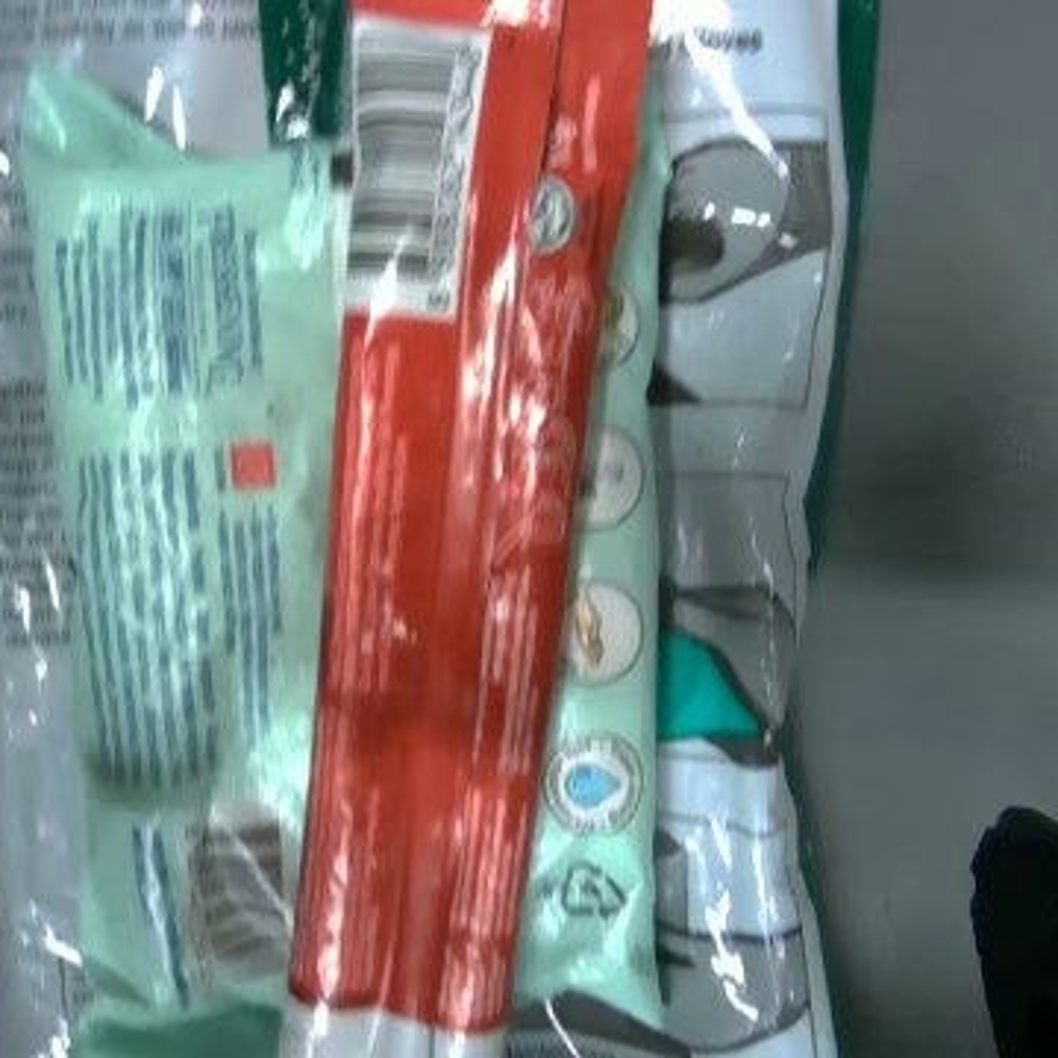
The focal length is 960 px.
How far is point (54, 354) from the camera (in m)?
0.114
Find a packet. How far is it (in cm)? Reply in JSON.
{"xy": [492, 177], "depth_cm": 10.1}
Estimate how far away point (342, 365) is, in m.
0.107
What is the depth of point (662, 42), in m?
0.118
